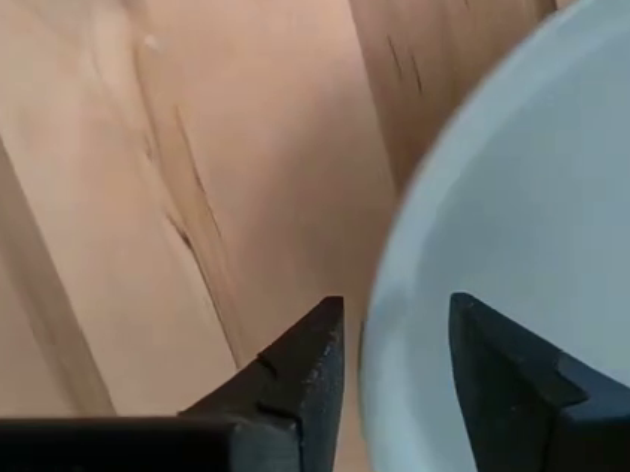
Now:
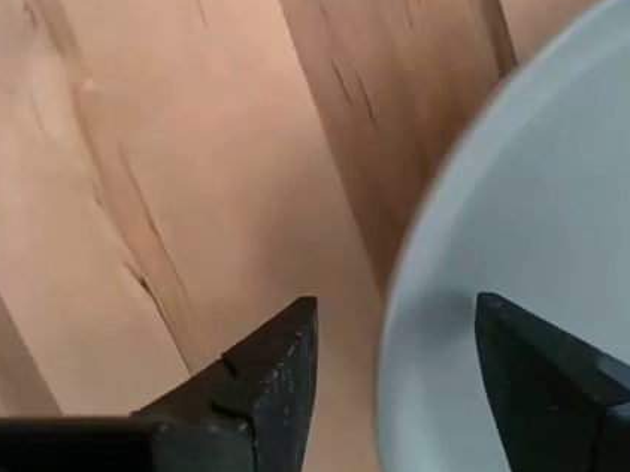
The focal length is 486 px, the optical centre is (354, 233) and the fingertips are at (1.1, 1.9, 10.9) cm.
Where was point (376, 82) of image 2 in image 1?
[428, 58]
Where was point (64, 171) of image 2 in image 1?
[119, 122]
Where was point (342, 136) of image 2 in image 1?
[390, 107]
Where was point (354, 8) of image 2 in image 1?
out of view
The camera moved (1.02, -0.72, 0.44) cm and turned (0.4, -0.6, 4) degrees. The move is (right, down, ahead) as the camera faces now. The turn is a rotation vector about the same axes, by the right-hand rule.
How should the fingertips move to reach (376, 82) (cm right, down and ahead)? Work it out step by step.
In image 1: (428, 58)
Lens distortion: small
With the camera's turn undone = (428, 58) rotated by (-0.4, 0.6, -4) degrees = (421, 57)
Disparity in x = 421 - 376 = 45 px
Pixels from centre = 421 - 354 = 67 px
Depth = (focal length * move right - pixels from centre * move ahead) / disparity = (486 * 1.02 - 67 * 0.44) / 45 = (495.72 - 29.48) / 45 = 466.24 / 45 = 10.4 cm
Right of the camera = (x - centre x) * depth / focal length = (376 - 354) * 10.4 / 486 = 0.5 cm
Down from the camera = (y - centre y) * depth / focal length = (82 - 233) * 10.4 / 486 = -3.2 cm
From the fingertips = (right, down, depth) - fingertips = (0.5, -3.2, 10.4) - (1.1, 1.9, 10.9) = (-0.6, -5.1, -0.5) cm
If I closed now, would that point be between the fingertips? no
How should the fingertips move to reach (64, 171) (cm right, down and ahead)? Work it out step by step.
In image 1: (119, 122)
Lens distortion: small
With the camera's turn undone = (119, 122) rotated by (-0.4, 0.6, -4) degrees = (119, 142)
Disparity in x = 119 - 64 = 55 px
Pixels from centre = 119 - 354 = -235 px
Depth = (focal length * move right - pixels from centre * move ahead) / disparity = (486 * 1.02 - (-235) * 0.44) / 55 = (495.72 - (-103.4)) / 55 = 599.12 / 55 = 10.9 cm
Right of the camera = (x - centre x) * depth / focal length = (64 - 354) * 10.9 / 486 = -6.5 cm
Down from the camera = (y - centre y) * depth / focal length = (171 - 233) * 10.9 / 486 = -1.4 cm
From the fingertips = (right, down, depth) - fingertips = (-6.5, -1.4, 10.9) - (1.1, 1.9, 10.9) = (-7.6, -3.3, 0.0) cm
If I closed now, would that point be between the fingertips? no
